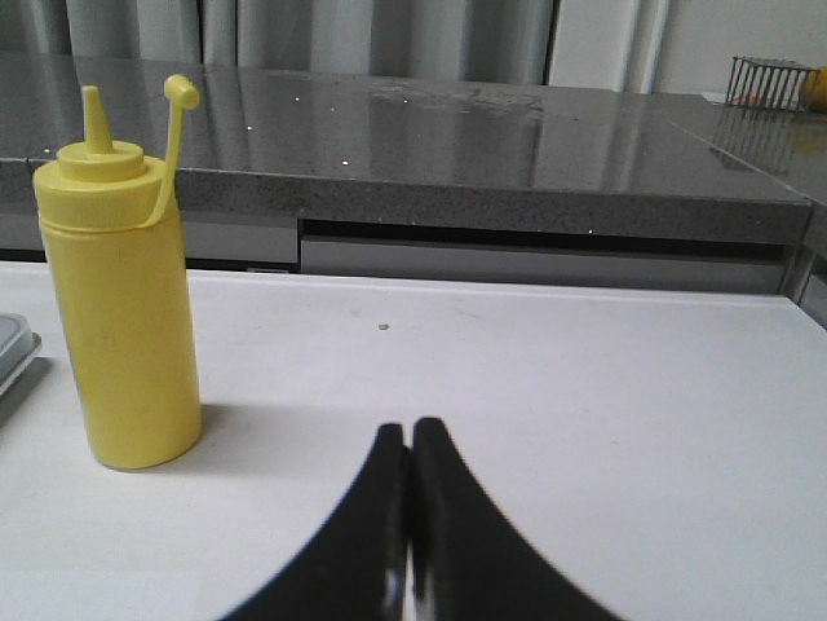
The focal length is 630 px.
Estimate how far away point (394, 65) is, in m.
1.12
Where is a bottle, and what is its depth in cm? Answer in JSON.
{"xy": [107, 206], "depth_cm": 29.1}
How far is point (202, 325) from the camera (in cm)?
50.3
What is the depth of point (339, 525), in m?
0.08
